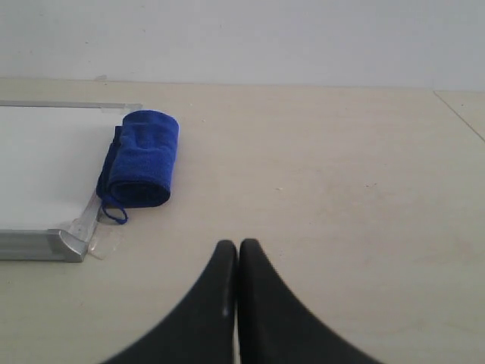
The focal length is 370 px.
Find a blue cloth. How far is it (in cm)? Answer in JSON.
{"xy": [140, 159], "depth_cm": 40.2}
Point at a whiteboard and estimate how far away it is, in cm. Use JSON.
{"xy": [45, 159], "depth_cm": 46.7}
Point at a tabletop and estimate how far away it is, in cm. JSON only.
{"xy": [458, 114], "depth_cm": 60.5}
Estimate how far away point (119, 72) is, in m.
0.672
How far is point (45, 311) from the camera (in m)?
0.298
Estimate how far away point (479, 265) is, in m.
0.348
